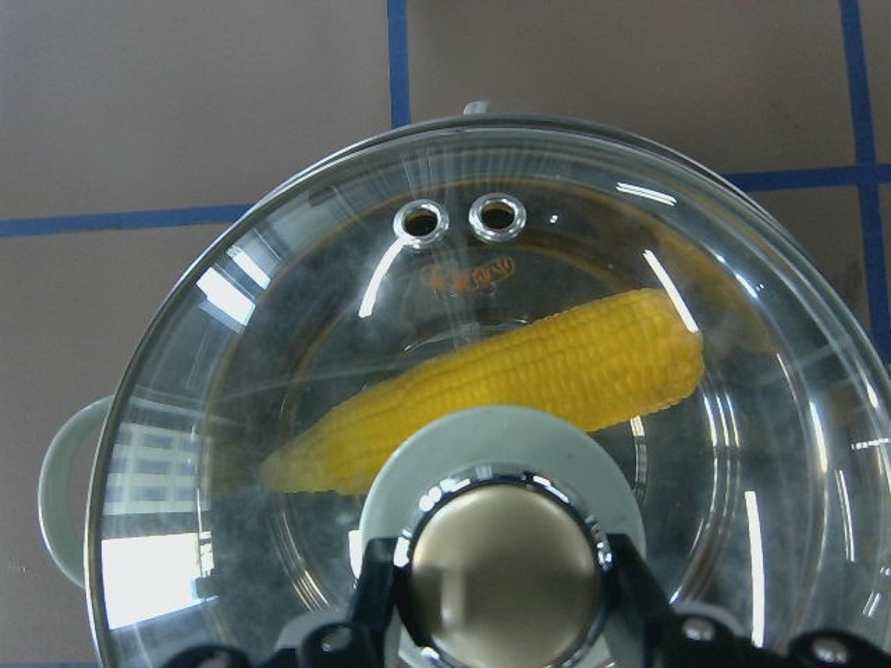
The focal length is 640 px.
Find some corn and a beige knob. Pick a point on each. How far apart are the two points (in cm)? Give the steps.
Corn: pixel (610, 361), depth ≈ 23.1 cm
Beige knob: pixel (506, 574), depth ≈ 13.9 cm
Difference across the image ≈ 6.1 cm
Depth difference = 23.1 - 13.9 = 9.2 cm
Distance = √(difference across the image² + depth difference²) = √(6.1² + 9.2²) = 11.0 cm
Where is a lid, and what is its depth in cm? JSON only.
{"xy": [698, 347], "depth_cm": 22.8}
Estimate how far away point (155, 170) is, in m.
0.350
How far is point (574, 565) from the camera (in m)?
0.138
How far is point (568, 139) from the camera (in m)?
0.212
